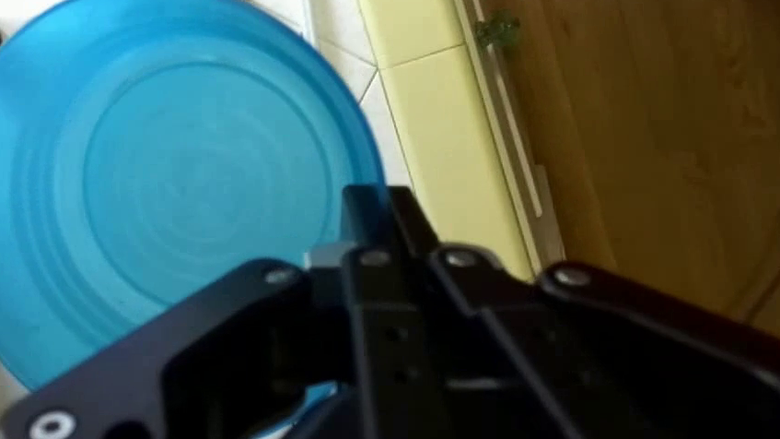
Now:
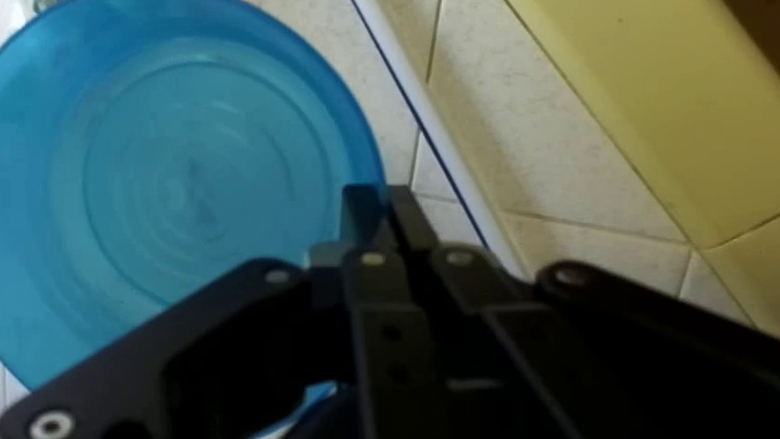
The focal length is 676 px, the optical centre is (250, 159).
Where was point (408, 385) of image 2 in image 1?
on the gripper
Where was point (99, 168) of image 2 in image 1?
[143, 139]
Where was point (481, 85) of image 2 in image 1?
hidden
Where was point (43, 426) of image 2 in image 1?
on the gripper
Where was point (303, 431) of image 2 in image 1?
on the gripper
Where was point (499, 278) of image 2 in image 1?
on the gripper
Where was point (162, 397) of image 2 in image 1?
on the gripper
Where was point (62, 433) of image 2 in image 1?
on the gripper
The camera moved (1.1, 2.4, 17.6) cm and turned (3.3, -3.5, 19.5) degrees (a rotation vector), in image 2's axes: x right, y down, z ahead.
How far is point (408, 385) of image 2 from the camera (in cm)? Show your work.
Same point in image 1: it moves with the camera, so can't triangulate
Depth by eye ~ 8.7 cm
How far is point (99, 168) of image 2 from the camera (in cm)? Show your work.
Same point in image 1: (143, 139)
Lens distortion: small
With the camera's turn undone = (143, 139) rotated by (-3.3, 3.5, -19.5) degrees = (190, 207)
Parallax in x = 190 - 99 = 91 px
Pixels from centre = 190 - 250 = -60 px
Depth = (focal length * move right - pixels from centre * move ahead) / parallax = (676 * 1.1 - (-60) * 17.6) / 91 = (743.6 - (-1056)) / 91 = 1799.6 / 91 = 19.8 cm
